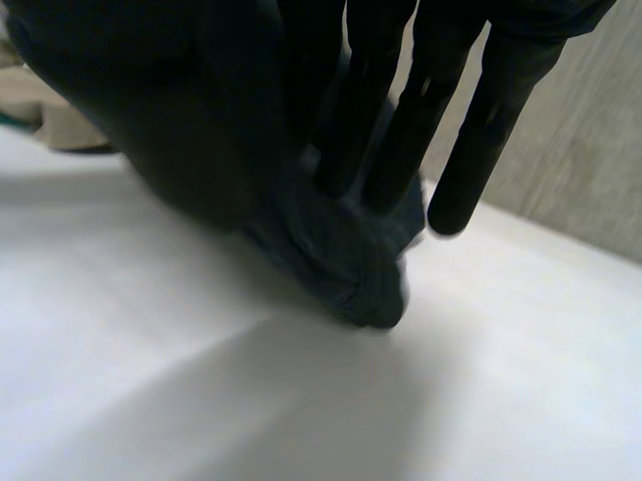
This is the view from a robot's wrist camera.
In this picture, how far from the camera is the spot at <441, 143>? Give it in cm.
Approximately 62.0 cm.

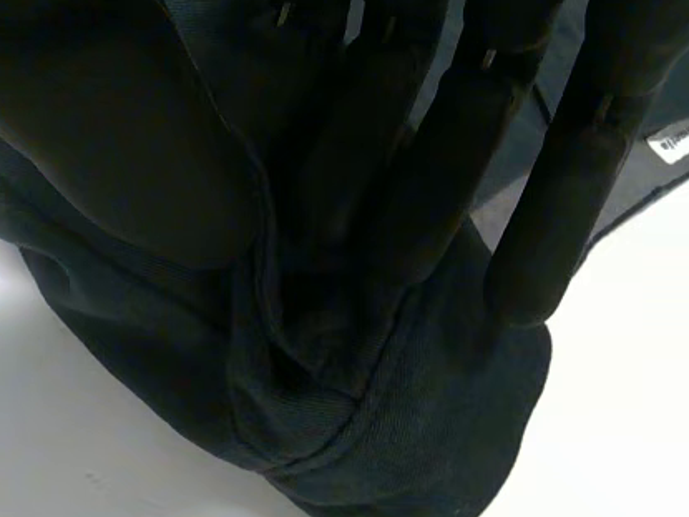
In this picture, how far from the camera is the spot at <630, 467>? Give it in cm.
Approximately 21.6 cm.

